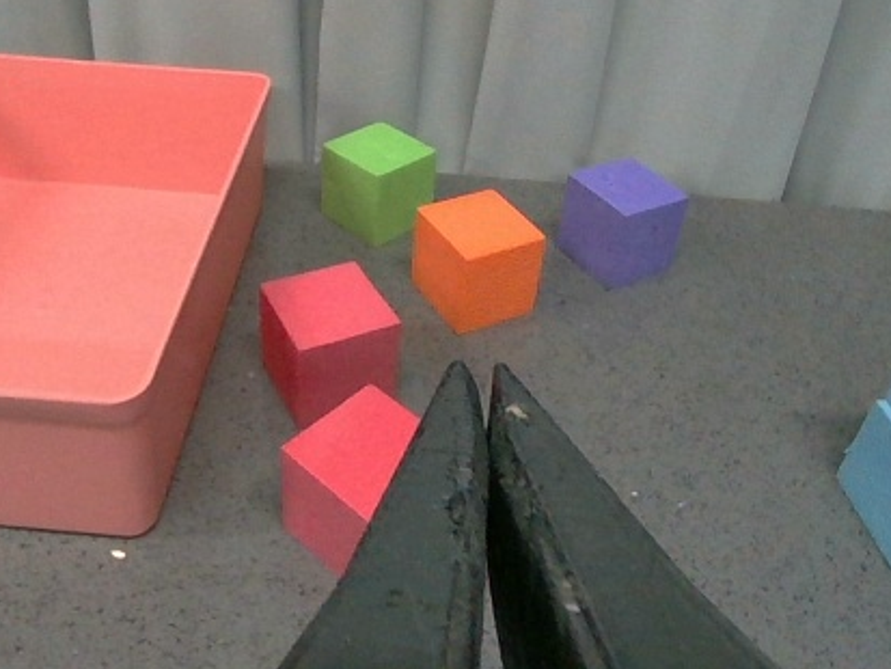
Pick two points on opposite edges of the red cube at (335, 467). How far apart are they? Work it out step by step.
Physical size ≈ 7.9 cm
Opposite edges: (297, 538), (379, 388)
Size in the image = √((379 − 297)² + (538 − 388)²) = 171 px
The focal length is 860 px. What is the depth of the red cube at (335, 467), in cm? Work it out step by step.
Distance = focal length × physical size ÷ size in the image = 860 × 7.9 ÷ 171 = 39.7 cm
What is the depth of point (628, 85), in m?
0.685
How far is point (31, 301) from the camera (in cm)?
54.8
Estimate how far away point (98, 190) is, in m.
0.659
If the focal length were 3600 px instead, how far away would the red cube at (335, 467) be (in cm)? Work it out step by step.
Distance = focal length × physical size ÷ size in the image = 3600 × 7.9 ÷ 171 = 166.3 cm
